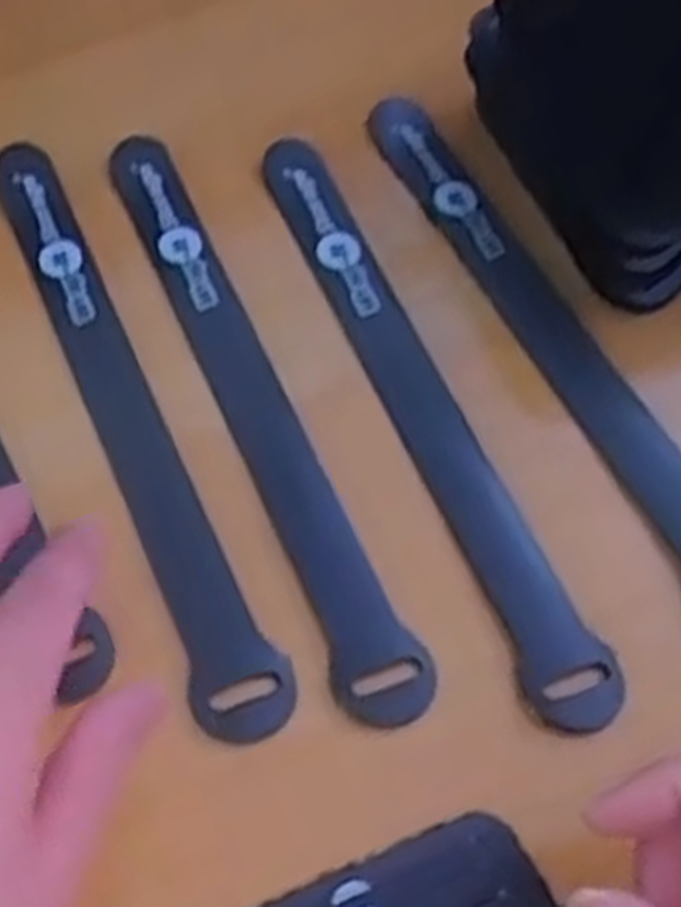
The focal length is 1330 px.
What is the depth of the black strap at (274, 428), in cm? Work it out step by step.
Endpoints: (111, 157), (405, 722)
Actual span ≈ 18.9 cm
Apparent span = √((405 - 111)² + (722 - 157)²) = 637 px
Distance = focal length · actual span / apparent span = 1330 · 18.9 / 637 = 39.5 cm
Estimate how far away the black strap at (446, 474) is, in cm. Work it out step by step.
Endpoints: (299, 140), (596, 730)
Actual span ≈ 19.1 cm
Apparent span = √((596 - 299)² + (730 - 140)²) = 661 px
Distance = focal length · actual span / apparent span = 1330 · 19.1 / 661 = 38.4 cm
